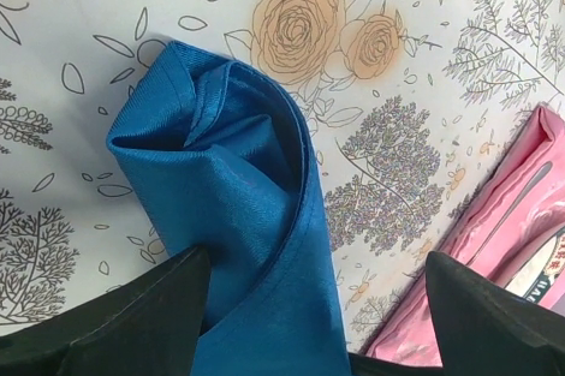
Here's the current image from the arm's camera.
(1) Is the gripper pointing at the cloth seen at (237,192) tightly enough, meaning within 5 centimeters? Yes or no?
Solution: yes
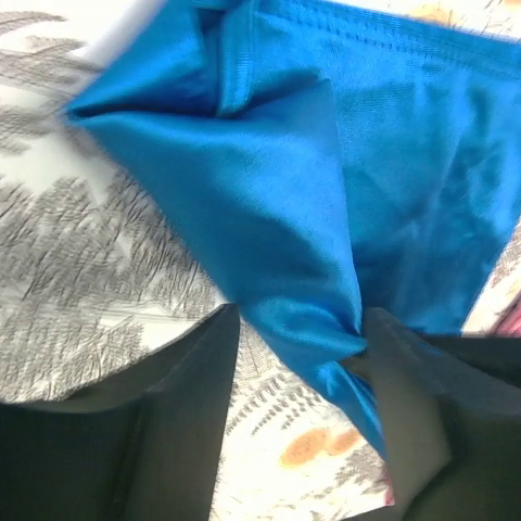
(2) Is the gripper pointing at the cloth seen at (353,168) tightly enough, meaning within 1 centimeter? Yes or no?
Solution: no
